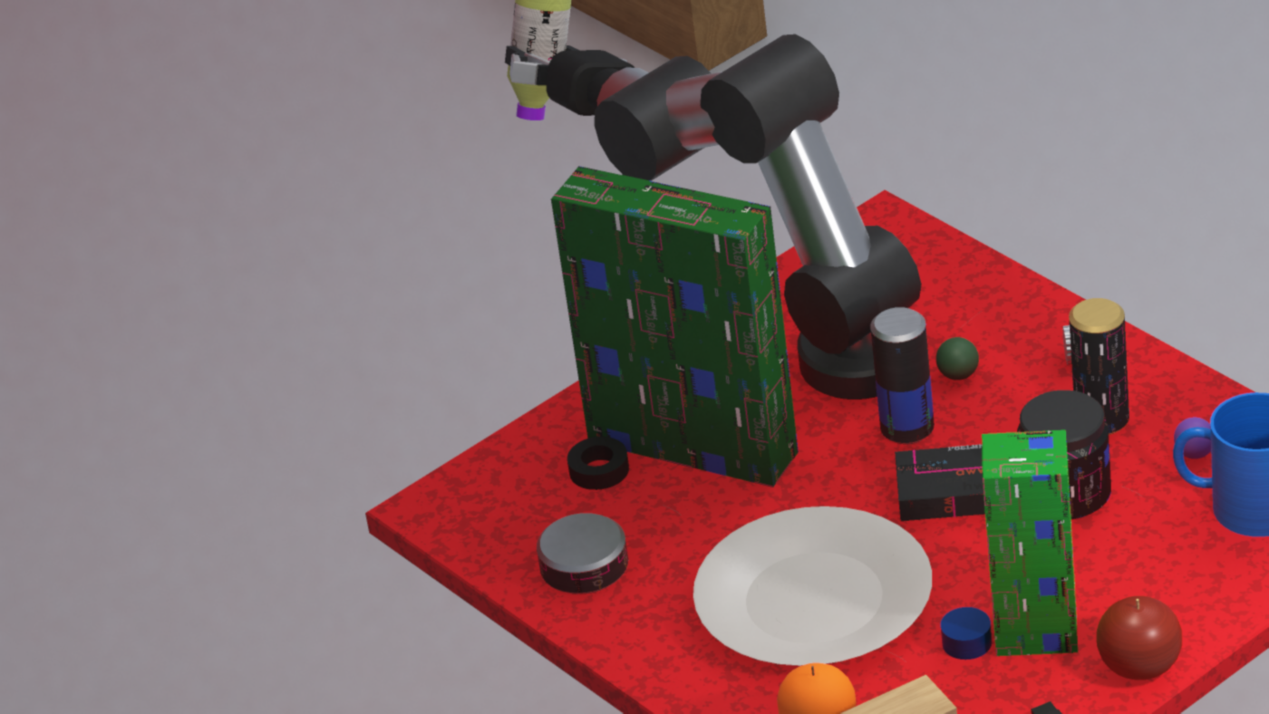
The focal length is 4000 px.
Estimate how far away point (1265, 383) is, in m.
4.962
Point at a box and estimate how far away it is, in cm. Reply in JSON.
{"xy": [677, 323], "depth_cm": 379.9}
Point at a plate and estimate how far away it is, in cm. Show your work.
Pixel: (812, 585)
Endpoints: (693, 594), (931, 577)
Size in the image = √((931 - 693)² + (594 - 577)²) = 239 px
True size ≈ 22.2 cm
Depth = focal length × true size / size in the image = 4000 × 22.2 / 239 = 371.5 cm
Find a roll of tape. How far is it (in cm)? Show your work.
Pixel: (602, 472)
Endpoints: (567, 463), (628, 463)
Size in the image = 628 - 567 = 61 px
True size ≈ 6.0 cm
Depth = focal length × true size / size in the image = 4000 × 6.0 / 61 = 393.4 cm
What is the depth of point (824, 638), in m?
3.688
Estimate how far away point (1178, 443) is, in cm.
374.2
